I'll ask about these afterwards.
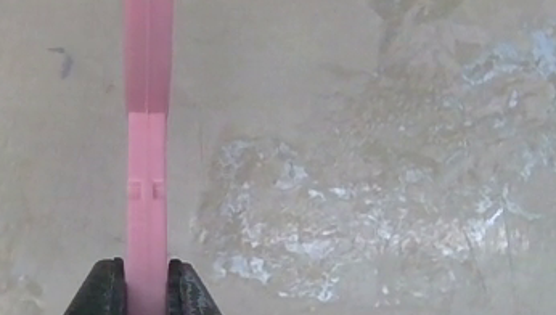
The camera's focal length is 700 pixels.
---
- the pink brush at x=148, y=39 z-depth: 5.2 inches
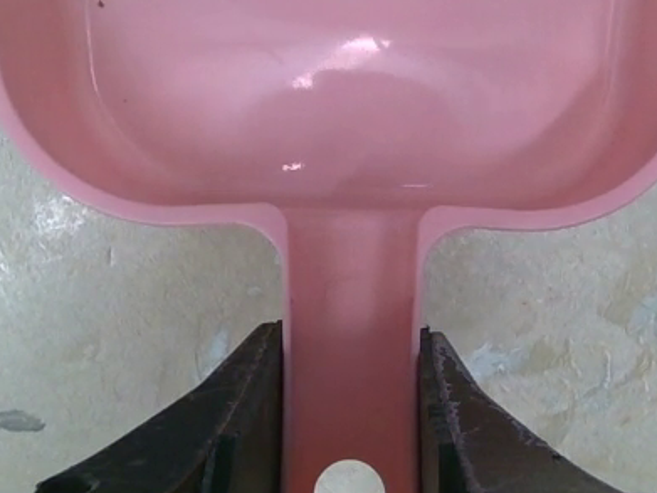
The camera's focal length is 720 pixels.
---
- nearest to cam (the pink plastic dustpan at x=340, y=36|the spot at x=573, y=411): the pink plastic dustpan at x=340, y=36
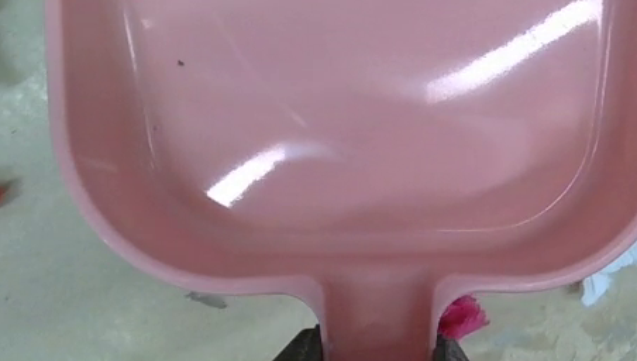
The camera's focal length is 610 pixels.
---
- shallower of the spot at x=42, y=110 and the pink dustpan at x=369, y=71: the pink dustpan at x=369, y=71
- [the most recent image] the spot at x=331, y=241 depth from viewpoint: 6.3 inches
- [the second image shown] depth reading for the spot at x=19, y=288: 7.1 inches
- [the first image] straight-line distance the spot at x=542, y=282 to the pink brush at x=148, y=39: 11.4 inches
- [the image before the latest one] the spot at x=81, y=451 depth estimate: 7.5 inches
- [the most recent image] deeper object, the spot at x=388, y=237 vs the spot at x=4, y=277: the spot at x=4, y=277
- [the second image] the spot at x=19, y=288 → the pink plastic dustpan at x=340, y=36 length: 3.9 inches
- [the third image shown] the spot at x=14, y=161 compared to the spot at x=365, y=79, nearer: the spot at x=365, y=79
